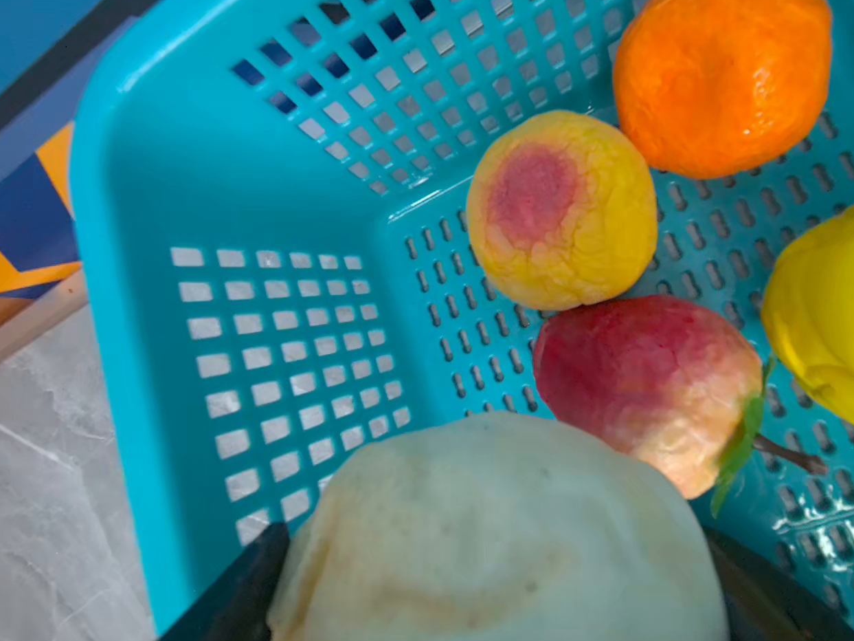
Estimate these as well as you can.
### Is the gripper's aim off the teal basket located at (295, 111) by no more than 5 cm?
no

### To aim at the red fruit, where should the TCP go, across and up or down? Roughly is fine.
right 5 cm, then up 1 cm

### What's the range from the camera to the red fruit? Roughly is fine.
around 13 cm

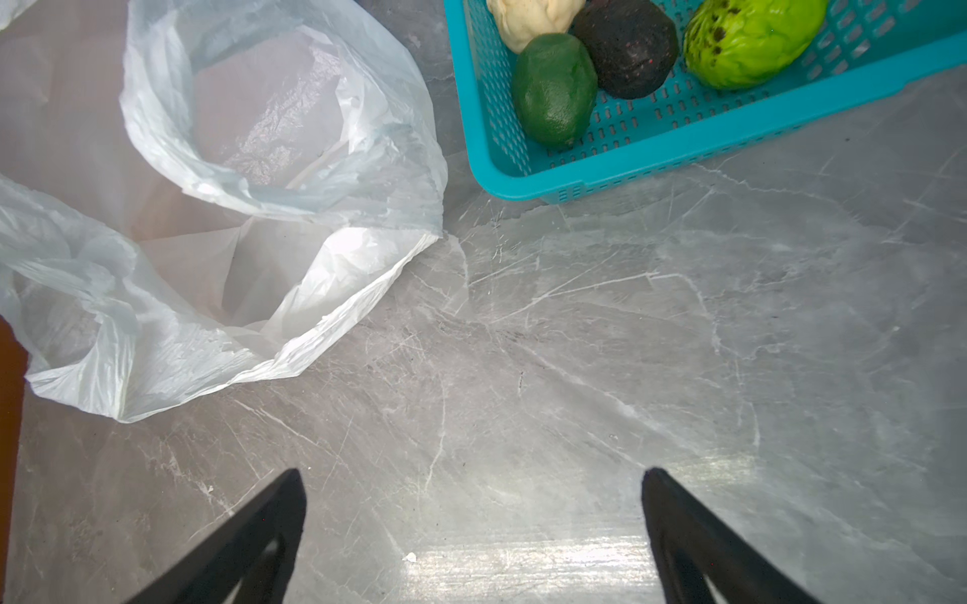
### To aim at the teal basket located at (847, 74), where should the TCP go, across and up or down? Roughly is fine.
right 18 cm, then up 10 cm

### What's the range from the camera to the teal basket? Roughly is fine.
around 16 cm

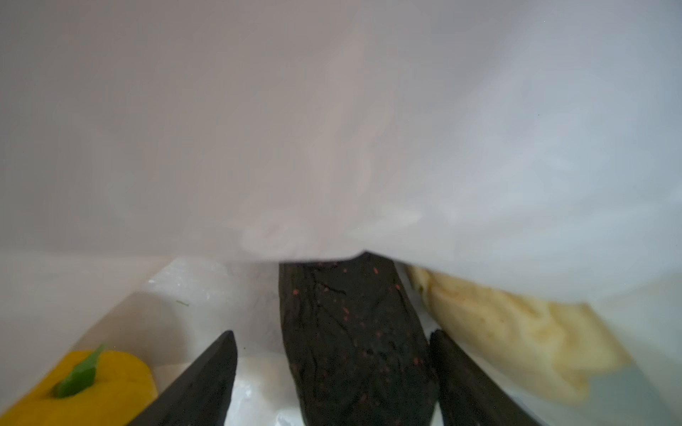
### To aim at the yellow fruit located at (74, 409), where should the TCP go, across and up or down? Roughly is fine.
left 9 cm, then down 1 cm

### What's the range from the camera to the yellow fruit located at (74, 409)? Roughly is fine.
around 8 cm

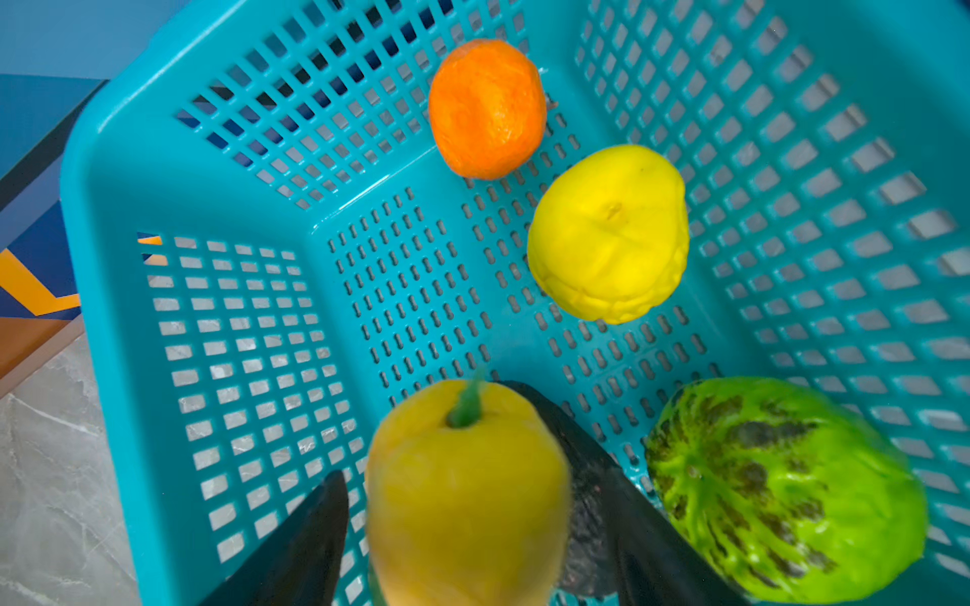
### To aim at the yellow fruit located at (608, 232), where should the TCP go, across and up or down? Roughly is fine.
right 5 cm, then up 5 cm

### What's the range from the camera to the yellow fruit located at (608, 232)? Roughly is fine.
around 12 cm

